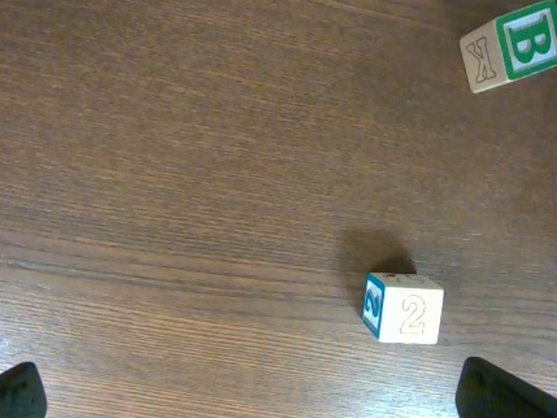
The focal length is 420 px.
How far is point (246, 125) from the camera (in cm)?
22.3
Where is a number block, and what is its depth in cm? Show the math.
Position in the image: (404, 296)
Edges: (364, 306), (441, 310)
Span in pixels = sqrt((441 - 364)**2 + (310 - 306)**2) = 77 px
True span ~ 3.9 cm
Depth = focal length * true span / span in pixels = 420 * 3.9 / 77 = 21.3 cm
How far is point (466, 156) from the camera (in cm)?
23.1
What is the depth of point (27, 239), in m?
0.226
